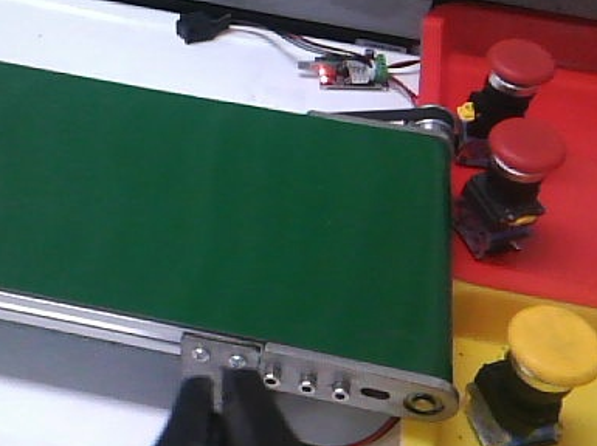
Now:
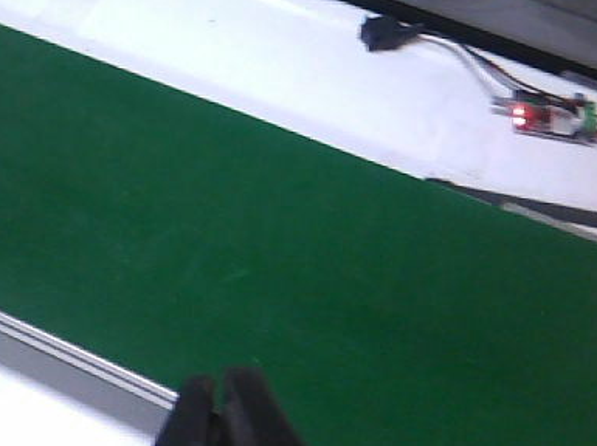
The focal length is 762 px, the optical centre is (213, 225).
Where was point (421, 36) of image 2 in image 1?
[231, 27]
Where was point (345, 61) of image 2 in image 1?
[168, 53]
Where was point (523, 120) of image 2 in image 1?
[326, 77]
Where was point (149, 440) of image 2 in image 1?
[18, 378]
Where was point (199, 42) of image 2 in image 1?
[31, 52]
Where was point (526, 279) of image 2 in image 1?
[335, 159]
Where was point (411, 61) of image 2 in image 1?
[226, 47]
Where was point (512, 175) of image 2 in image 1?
hidden
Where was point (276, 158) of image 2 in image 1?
[103, 98]
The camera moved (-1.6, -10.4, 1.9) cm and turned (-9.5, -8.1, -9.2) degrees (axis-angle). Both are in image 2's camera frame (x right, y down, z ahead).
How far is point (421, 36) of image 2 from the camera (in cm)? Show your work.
In image 1: (231, 27)
Lens distortion: small
Corrected for the turn = (231, 27) rotated by (9.5, 8.1, 9.2) degrees = (389, -105)
Shift in y = -105 - 36 = -141 px
Pixels from centre = -105 - 225 = -330 px
Depth = (focal length * move down - pixels from centre * move ahead) / shift = (762 * (-10.4) - (-330) * 1.9) / (-141) = (-7924.8 - (-627)) / (-141) = -7297.8 / (-141) = 51.8 cm
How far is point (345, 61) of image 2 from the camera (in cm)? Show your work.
In image 1: (168, 53)
Lens distortion: small
Corrected for the turn = (168, 53) rotated by (9.5, 8.1, 9.2) degrees = (317, -83)
Shift in y = -83 - 61 = -144 px
Pixels from centre = -83 - 225 = -308 px
Depth = (focal length * move down - pixels from centre * move ahead) / shift = (762 * (-10.4) - (-308) * 1.9) / (-144) = (-7924.8 - (-585.2)) / (-144) = -7339.6 / (-144) = 51.0 cm
